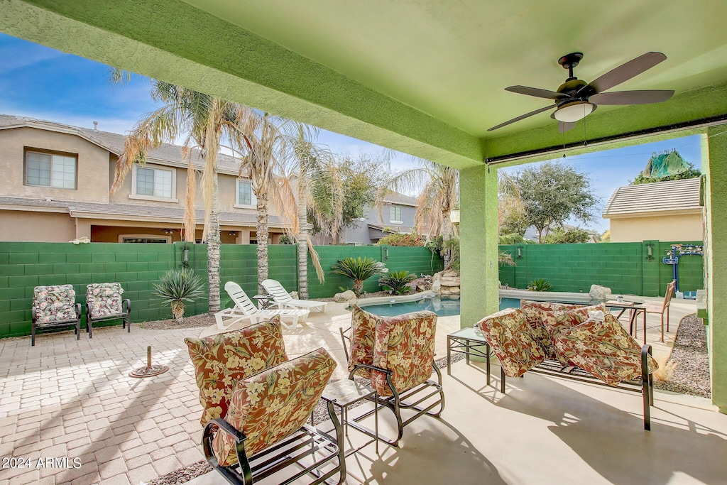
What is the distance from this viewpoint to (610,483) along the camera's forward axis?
7.82 feet

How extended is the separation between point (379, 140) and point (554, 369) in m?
3.04

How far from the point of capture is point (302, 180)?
348 inches

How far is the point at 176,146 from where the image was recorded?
13484 mm

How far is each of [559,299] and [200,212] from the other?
12369 mm

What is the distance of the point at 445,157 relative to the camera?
462 cm

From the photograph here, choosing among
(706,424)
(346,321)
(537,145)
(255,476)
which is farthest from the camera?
(346,321)

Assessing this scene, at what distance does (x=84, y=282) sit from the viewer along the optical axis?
6.96 m

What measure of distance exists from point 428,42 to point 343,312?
677 centimetres

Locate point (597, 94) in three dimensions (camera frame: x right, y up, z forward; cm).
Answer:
(188, 119, 280)

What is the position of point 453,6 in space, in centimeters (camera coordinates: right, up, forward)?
(59, 155, 228)

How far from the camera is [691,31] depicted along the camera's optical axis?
2547 mm

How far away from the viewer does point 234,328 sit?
7078mm

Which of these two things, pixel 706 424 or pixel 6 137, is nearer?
pixel 706 424

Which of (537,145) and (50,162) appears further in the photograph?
(50,162)

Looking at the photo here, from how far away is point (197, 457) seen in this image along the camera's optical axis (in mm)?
2721

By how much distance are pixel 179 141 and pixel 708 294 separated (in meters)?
9.27

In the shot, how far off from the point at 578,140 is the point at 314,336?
5039 mm

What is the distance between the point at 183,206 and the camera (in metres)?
12.7

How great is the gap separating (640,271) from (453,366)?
907 cm

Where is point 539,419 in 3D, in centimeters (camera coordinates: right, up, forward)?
(166, -167, 329)

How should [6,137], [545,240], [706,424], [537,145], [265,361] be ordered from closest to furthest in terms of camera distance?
[265,361]
[706,424]
[537,145]
[6,137]
[545,240]

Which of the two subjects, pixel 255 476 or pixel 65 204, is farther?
pixel 65 204
